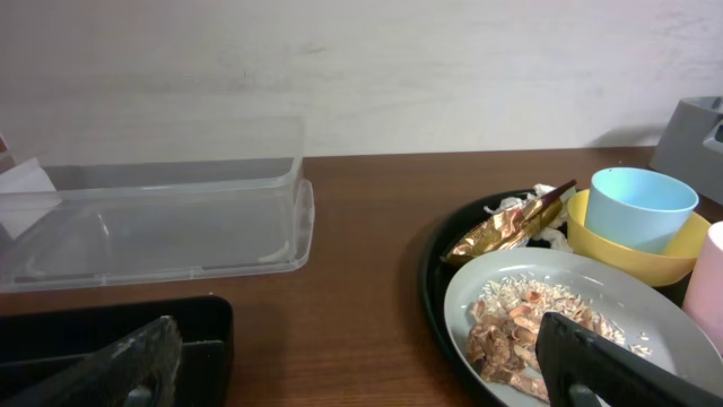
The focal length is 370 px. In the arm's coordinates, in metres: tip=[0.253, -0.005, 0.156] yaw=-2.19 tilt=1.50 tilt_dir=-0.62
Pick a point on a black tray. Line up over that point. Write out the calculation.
Black tray: at (49, 339)
Spot straight below the gripper: below the picture
Offset right in the picture ≈ -0.246 m
Offset up in the picture ≈ 0.126 m
Picture right, in the arm's axes = (cos(yaw), sin(yaw)) = (cos(-2.19), sin(-2.19)) = (-0.580, -0.814)
Picture up, in the arm's axes = (-sin(yaw), cos(yaw)) = (0.814, -0.580)
Move = offset right × picture right + offset up × picture up = -0.246 × (-0.580, -0.814) + 0.126 × (0.814, -0.580) = (0.245, 0.127) m
New position = tip + move = (0.253, -0.005) + (0.245, 0.127) = (0.498, 0.122) m
Distance to move = √(0.245² + 0.127²) = 0.276 m
Lined up before the move (within 0.02 m)? 0.276 ≥ 0.02, so no
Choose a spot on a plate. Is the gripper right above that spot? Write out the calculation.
Plate: at (630, 304)
Spot straight below the gripper: below the picture
Offset right in the picture ≈ 0.231 m
Offset up in the picture ≈ 0.166 m
Picture right, in the arm's axes = (cos(yaw), sin(yaw)) = (cos(-2.19), sin(-2.19)) = (-0.580, -0.814)
Picture up, in the arm's axes = (-sin(yaw), cos(yaw)) = (0.814, -0.580)
Move = offset right × picture right + offset up × picture up = 0.231 × (-0.580, -0.814) + 0.166 × (0.814, -0.580) = (0.001, -0.284) m
New position = tip + move = (0.253, -0.005) + (0.001, -0.284) = (0.254, -0.289) m
Distance to move = √(0.001² + (-0.284)²) = 0.284 m
Lined up (within 0.02 m)? 0.284 ≥ 0.02, so no
